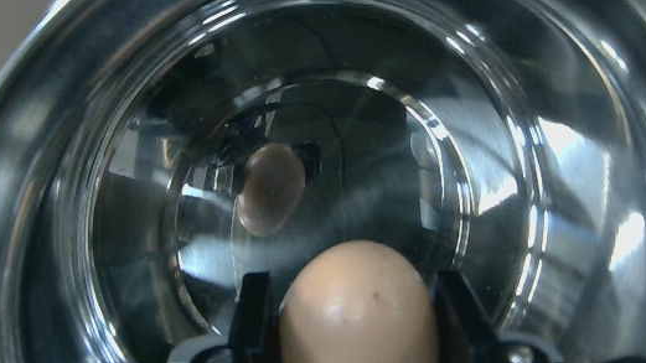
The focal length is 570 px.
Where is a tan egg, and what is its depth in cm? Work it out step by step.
Location: (357, 321)
Edge pixels: (280, 317), (434, 317)
Size in the image = 434 - 280 = 154 px
Actual size ~ 3.7 cm
Distance from the camera = focal length * actual size / size in the image = 570 * 3.7 / 154 = 13.7 cm
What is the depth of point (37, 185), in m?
0.156
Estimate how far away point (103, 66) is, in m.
0.158
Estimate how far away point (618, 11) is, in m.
0.173
